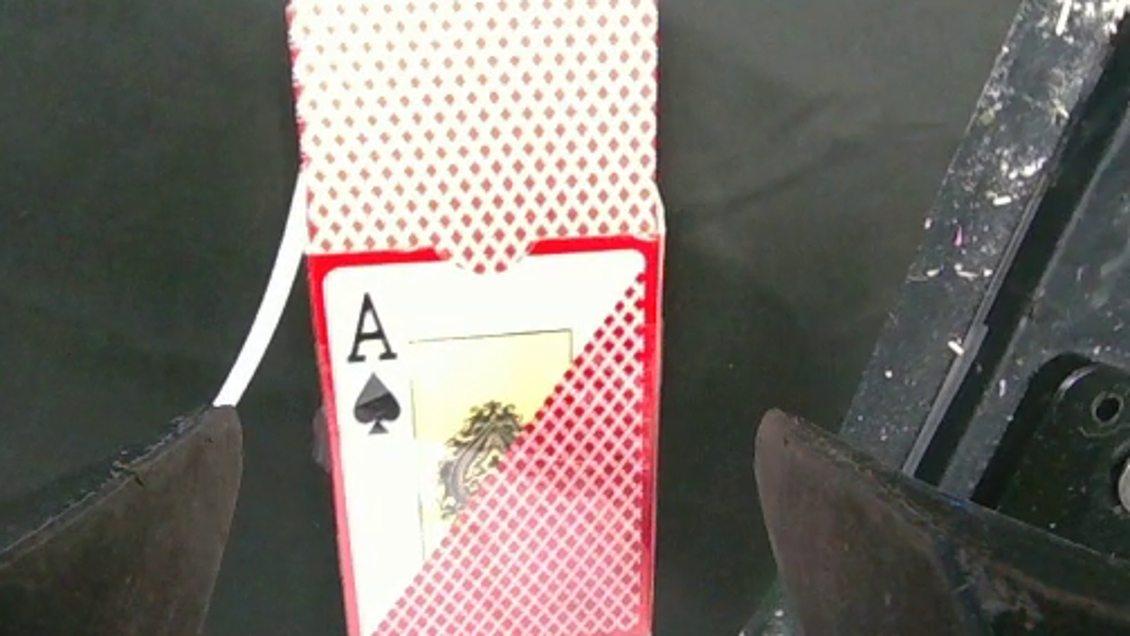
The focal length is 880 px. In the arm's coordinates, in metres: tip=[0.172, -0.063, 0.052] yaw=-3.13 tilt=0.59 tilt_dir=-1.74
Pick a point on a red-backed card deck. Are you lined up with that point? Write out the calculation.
Red-backed card deck: pixel (477, 115)
Spot straight below the gripper: (485, 387)
Error right in the image ≈ -0.001 m
Error up in the image ≈ 0.051 m
Image right, in the arm's axes = (cos(yaw), sin(yaw)) = (cos(-3.13), sin(-3.13)) = (-1.000, -0.012)
Image up, in the arm's axes = (-sin(yaw), cos(yaw)) = (0.012, -1.000)
Move = error right * image right + error up * image up = -0.001 * (-1.000, -0.012) + 0.051 * (0.012, -1.000) = (0.002, -0.051) m
Goal = tip + move = (0.172, -0.063) + (0.002, -0.051) = (0.174, -0.114) m
Distance to move = sqrt(0.002^2 + (-0.051)^2) = 0.051 m
Lined up (within 0.02 m)? 0.051 >= 0.02, so no
